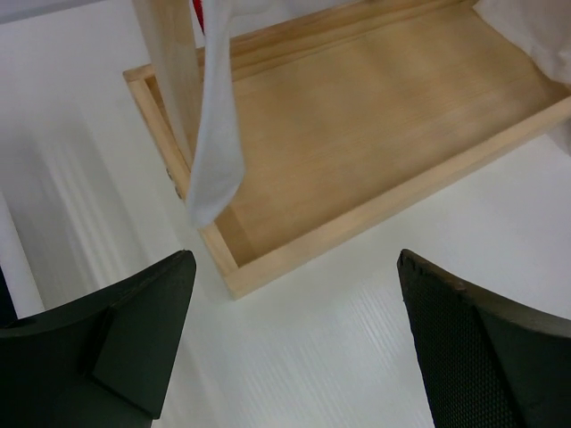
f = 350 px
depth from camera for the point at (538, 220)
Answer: 38.4 cm.
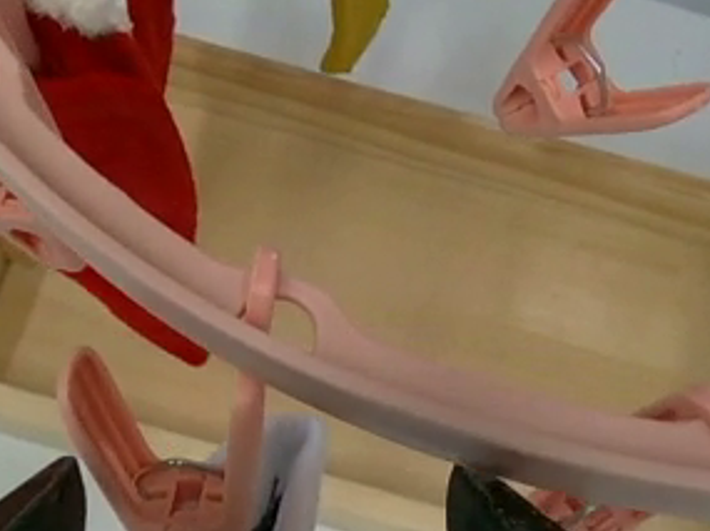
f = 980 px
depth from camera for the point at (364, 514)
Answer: 46.5 cm.
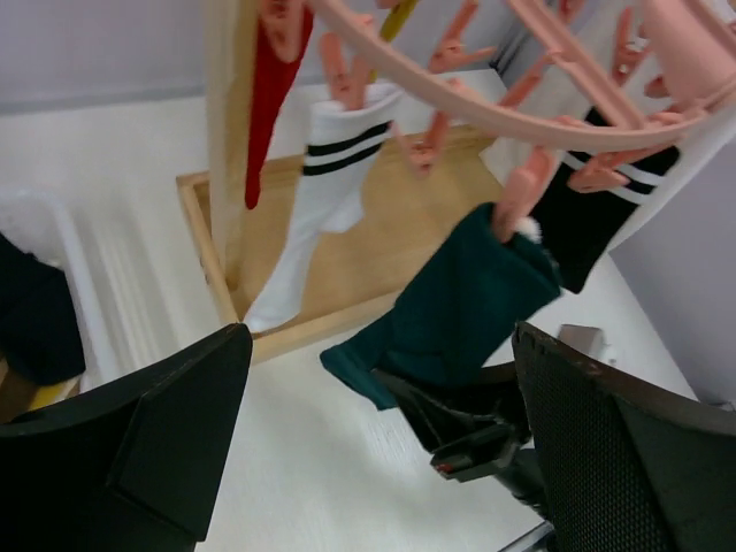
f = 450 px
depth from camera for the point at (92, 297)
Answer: 40.4 cm.
